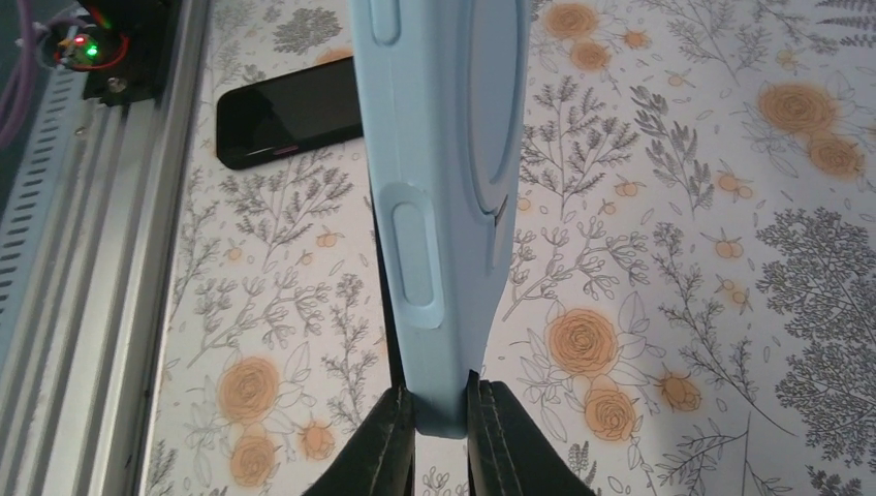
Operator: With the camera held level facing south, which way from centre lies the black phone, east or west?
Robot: East.
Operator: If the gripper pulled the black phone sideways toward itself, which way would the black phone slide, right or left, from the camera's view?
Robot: Right.
